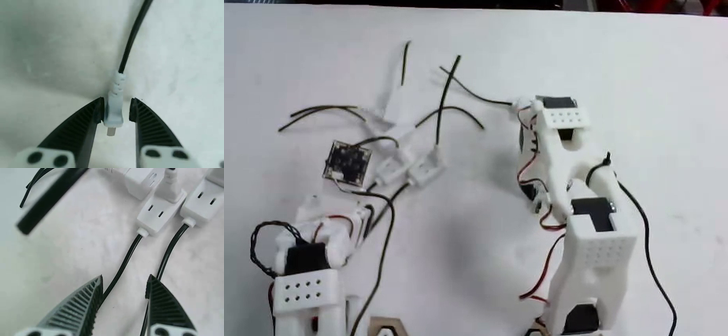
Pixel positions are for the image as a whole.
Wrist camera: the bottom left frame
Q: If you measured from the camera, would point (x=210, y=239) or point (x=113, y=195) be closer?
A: Point (x=210, y=239).
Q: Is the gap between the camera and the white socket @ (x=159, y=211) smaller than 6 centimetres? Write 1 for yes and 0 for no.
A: 0
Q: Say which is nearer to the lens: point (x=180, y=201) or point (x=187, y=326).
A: Point (x=187, y=326).
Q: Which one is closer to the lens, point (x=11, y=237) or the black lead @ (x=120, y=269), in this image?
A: The black lead @ (x=120, y=269).
